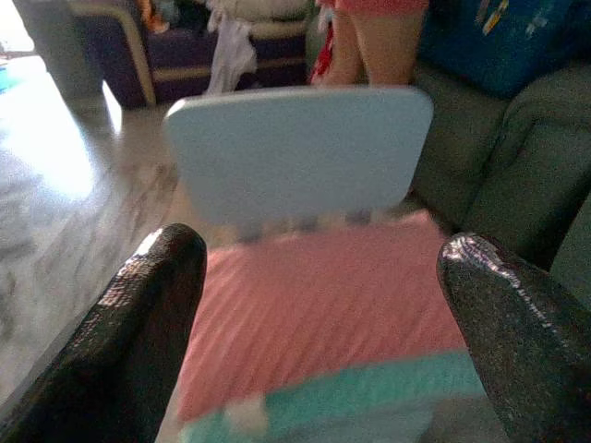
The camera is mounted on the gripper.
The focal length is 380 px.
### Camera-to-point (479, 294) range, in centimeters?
8.4

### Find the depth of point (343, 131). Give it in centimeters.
52.5

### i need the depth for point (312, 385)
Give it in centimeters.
48.4

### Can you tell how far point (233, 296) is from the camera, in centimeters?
49.3

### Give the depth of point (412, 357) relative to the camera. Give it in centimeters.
46.1

